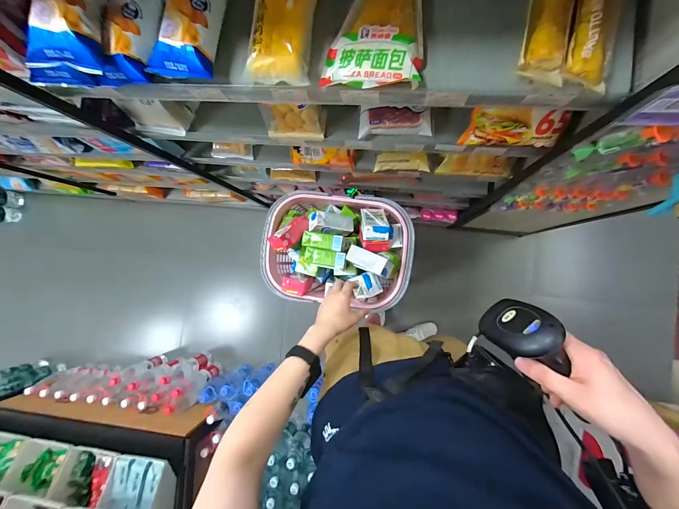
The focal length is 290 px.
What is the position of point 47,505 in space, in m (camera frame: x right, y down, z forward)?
(-0.979, 0.839, 0.970)

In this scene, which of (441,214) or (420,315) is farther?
(420,315)

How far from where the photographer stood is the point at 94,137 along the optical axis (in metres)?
0.795

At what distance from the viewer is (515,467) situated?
0.954 ft

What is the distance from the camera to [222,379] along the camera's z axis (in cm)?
142.9

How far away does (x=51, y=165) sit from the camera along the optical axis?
3.961 feet

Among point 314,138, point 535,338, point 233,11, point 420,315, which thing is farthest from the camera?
point 420,315

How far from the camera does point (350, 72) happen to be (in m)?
0.408

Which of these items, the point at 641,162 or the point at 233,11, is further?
the point at 233,11

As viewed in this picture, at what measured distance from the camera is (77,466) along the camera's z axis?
114.2cm

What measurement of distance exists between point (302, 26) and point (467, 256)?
153.3cm

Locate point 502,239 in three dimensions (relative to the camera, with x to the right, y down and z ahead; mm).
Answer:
(850, -80, 1509)

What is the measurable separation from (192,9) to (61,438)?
1.763 m

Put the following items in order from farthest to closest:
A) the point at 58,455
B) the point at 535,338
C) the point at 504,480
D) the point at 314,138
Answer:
the point at 58,455 → the point at 314,138 → the point at 535,338 → the point at 504,480

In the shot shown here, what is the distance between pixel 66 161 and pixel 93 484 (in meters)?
1.268

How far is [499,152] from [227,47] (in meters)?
0.508

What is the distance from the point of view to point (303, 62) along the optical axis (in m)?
0.411

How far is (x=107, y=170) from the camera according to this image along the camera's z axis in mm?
1191

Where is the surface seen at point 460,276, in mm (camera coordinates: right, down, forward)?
(723, 131, 1736)

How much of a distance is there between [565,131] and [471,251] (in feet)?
4.030

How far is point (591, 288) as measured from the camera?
147.2 centimetres

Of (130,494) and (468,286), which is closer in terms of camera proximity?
(130,494)

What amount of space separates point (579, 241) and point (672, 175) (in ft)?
3.927
